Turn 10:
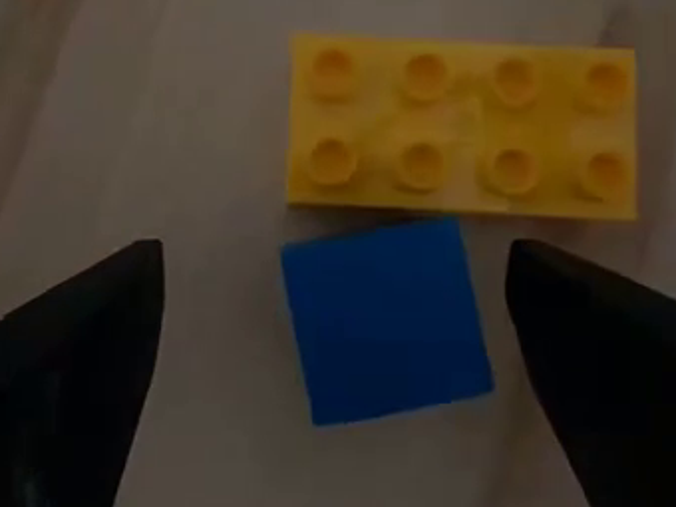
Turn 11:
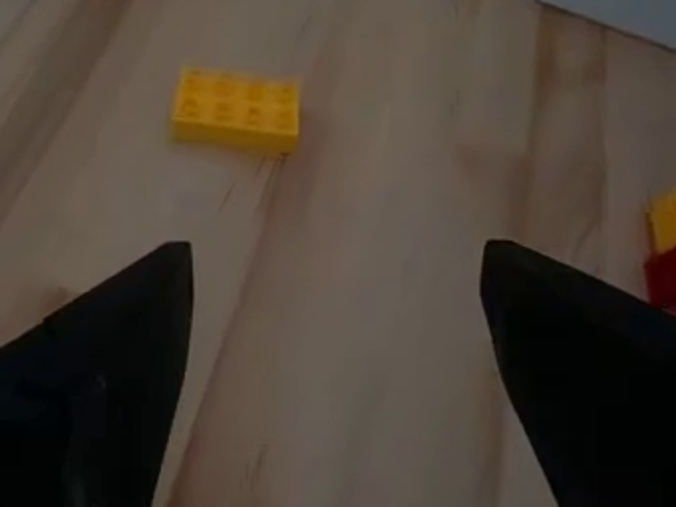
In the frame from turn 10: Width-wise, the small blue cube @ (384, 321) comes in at 30 millimeters.
